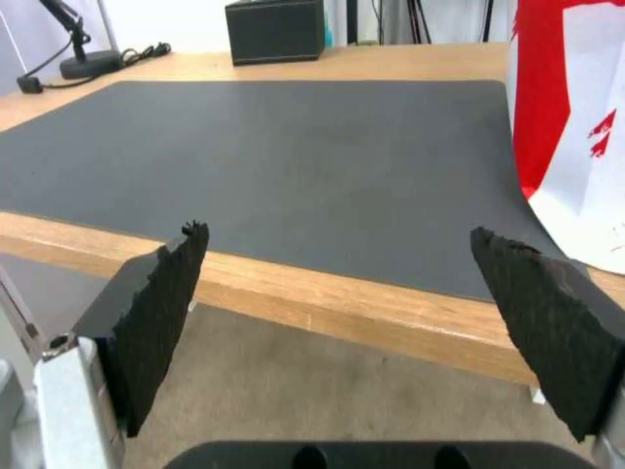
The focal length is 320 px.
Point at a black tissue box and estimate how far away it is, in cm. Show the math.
Pixel: (267, 30)
Endpoints: (228, 33), (324, 27)
Span in the image = sqrt((324 - 228)^2 + (33 - 27)^2) = 96 px
Physical span ≈ 21.2 cm
Depth = focal length * physical span / span in the image = 320 * 21.2 / 96 = 70.7 cm
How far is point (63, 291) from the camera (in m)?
1.140
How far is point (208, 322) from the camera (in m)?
1.325
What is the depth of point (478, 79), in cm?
55.3
